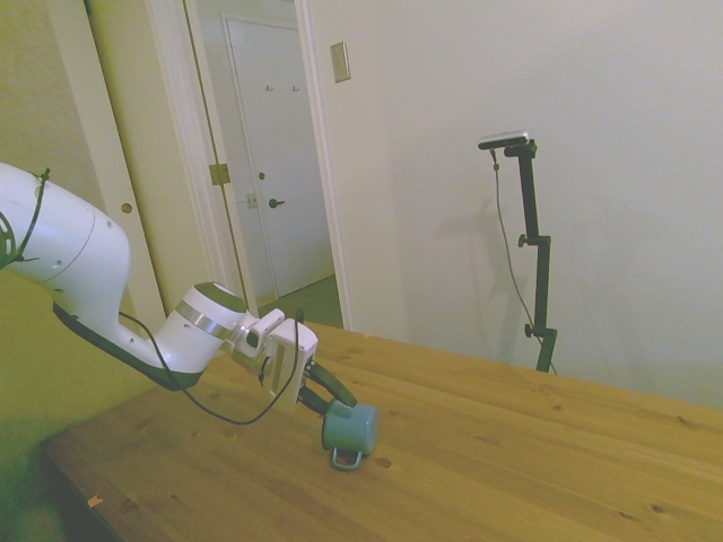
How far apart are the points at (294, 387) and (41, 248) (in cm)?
43.3
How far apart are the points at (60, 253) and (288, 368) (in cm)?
38.1
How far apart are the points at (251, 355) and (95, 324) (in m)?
0.251
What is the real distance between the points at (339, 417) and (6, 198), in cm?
55.2
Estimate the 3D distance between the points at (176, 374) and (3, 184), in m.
0.350
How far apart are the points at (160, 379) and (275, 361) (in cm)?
18.0
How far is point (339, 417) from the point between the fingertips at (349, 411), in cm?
3.1
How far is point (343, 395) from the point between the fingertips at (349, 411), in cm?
4.2
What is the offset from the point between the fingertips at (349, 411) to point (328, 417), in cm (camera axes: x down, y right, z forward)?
1.7, -3.7, 2.2
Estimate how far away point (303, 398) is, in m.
0.777
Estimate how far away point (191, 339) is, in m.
0.685
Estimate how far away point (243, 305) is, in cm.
75.5
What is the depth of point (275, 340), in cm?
72.6
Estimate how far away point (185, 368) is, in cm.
68.6
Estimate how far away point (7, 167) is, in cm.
45.2
